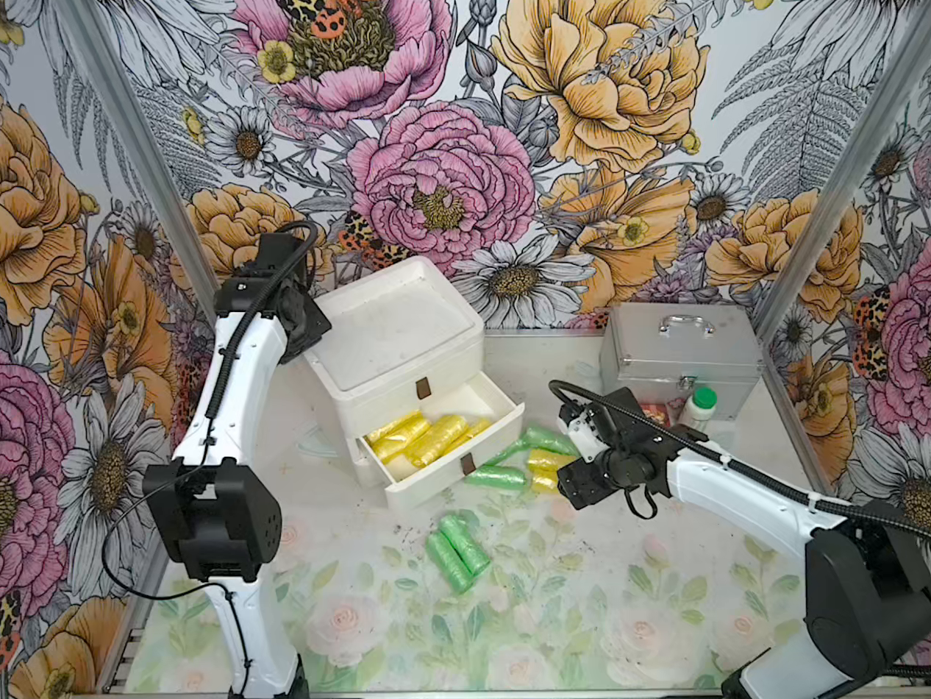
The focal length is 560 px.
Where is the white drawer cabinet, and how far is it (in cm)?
(412, 337), 89.4 cm
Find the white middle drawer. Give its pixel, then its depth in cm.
(404, 456), 91.9 cm
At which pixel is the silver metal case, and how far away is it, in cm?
(647, 360), 100.2 cm
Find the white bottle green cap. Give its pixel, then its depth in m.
(701, 406), 1.000 m
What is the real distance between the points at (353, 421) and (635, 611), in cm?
52.0
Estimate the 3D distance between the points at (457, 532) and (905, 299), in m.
0.793
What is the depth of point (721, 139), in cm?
95.1
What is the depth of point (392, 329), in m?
0.909
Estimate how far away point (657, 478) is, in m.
0.651
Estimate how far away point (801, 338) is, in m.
1.144
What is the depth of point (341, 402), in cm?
81.5
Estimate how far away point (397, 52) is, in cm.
84.3
